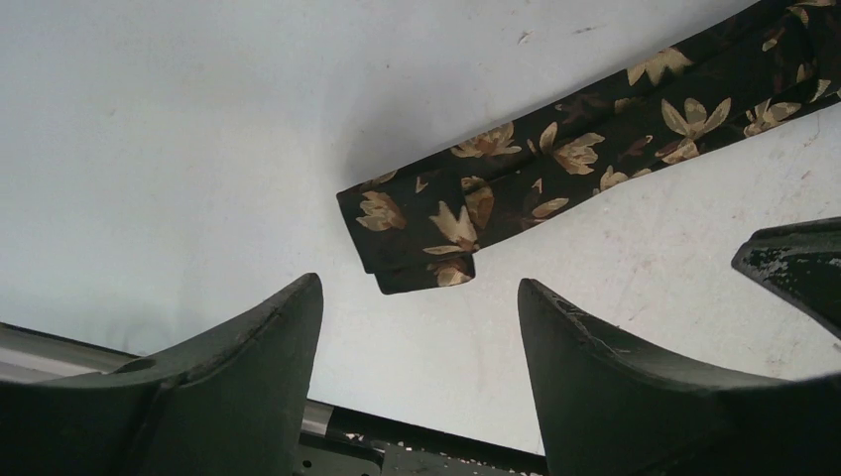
The fabric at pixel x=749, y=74 lies ahead of the gripper tips, along the gripper axis, by 11 cm.
To grasp the fabric, the jaws have to slide right.
